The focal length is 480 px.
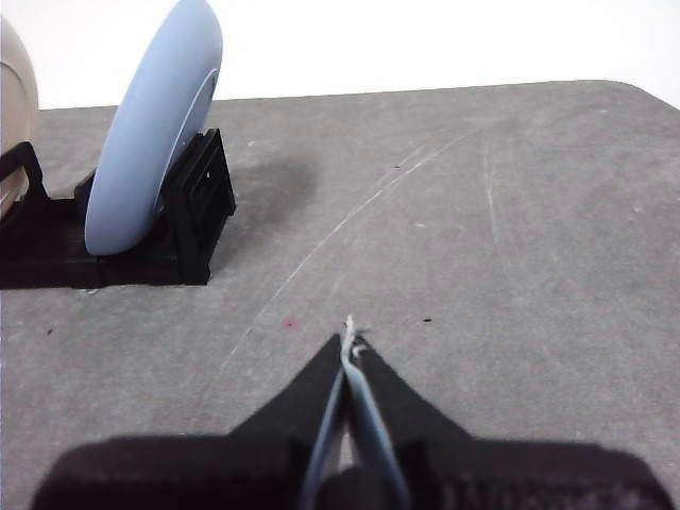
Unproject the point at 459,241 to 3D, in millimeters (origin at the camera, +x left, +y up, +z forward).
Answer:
(-89, 10, 386)

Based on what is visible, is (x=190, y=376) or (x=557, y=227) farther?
(x=557, y=227)

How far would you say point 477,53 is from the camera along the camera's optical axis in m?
0.73

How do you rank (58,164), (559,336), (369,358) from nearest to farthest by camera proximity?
1. (369,358)
2. (559,336)
3. (58,164)

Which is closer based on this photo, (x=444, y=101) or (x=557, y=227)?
(x=557, y=227)

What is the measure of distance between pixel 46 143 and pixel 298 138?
325 mm

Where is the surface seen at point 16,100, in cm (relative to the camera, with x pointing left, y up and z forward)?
(26.2, 12.1, 37.8)

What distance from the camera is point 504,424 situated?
244mm

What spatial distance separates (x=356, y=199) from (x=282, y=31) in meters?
0.38

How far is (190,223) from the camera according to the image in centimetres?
33.1

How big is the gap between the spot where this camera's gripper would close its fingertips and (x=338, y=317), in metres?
0.18

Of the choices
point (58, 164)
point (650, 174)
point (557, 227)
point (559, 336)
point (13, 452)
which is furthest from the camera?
point (58, 164)

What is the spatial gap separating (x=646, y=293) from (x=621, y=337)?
0.05 meters

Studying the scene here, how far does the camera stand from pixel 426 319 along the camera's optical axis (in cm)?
31.1

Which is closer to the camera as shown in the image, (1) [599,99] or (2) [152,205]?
(2) [152,205]

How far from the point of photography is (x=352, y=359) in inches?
4.37

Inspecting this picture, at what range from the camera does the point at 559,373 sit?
0.27 metres

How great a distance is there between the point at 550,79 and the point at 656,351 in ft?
1.92

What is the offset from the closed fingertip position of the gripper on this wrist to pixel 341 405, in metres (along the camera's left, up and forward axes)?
(0.001, -0.010, -0.021)

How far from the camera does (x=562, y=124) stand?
23.20 inches

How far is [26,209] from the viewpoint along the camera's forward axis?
414 mm

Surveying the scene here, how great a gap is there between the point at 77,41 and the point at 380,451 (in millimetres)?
801

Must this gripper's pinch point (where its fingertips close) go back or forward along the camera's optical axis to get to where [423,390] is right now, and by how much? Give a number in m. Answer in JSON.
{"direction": "forward", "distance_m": 0.130}

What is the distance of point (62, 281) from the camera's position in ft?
1.17

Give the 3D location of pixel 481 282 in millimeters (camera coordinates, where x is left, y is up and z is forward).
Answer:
(-95, -20, 340)

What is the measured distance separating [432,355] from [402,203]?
19.2 cm

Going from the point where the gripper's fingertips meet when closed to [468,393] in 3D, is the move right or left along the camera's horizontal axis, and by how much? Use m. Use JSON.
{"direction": "right", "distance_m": 0.065}
